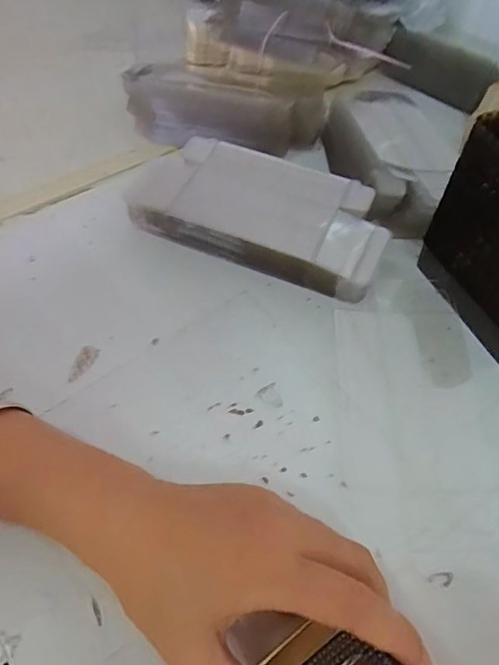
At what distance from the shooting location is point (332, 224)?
0.35 meters

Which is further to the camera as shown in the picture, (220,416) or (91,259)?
(91,259)

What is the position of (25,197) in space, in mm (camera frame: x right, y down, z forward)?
(-201, -121, 416)

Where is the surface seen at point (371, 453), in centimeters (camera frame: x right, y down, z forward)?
(7.4, 7.3, 28.2)

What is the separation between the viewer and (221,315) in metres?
0.34

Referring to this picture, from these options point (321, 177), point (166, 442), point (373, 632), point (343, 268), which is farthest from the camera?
point (321, 177)

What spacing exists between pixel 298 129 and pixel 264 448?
1.098ft

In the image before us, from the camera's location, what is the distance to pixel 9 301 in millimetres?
348

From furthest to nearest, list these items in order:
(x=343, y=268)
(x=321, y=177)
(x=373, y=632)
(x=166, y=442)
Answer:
(x=321, y=177) → (x=343, y=268) → (x=166, y=442) → (x=373, y=632)

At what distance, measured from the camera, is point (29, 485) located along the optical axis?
8.42 inches

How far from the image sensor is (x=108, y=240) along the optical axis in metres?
0.40

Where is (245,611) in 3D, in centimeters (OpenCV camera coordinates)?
(-0.2, 10.9, 18.2)

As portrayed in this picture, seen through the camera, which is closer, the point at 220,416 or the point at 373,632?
the point at 373,632

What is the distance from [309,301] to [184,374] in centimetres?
11.2

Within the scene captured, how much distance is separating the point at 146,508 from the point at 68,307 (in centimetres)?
19.1

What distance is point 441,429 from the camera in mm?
294

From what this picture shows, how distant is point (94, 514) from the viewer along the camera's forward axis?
0.20 metres

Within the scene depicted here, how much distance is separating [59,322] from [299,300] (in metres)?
0.18

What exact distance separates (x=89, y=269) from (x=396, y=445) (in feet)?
0.87

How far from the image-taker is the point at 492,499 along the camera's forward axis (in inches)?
10.58

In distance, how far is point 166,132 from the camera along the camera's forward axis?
47.4cm

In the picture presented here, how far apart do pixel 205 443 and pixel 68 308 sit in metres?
0.15

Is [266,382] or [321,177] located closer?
[266,382]
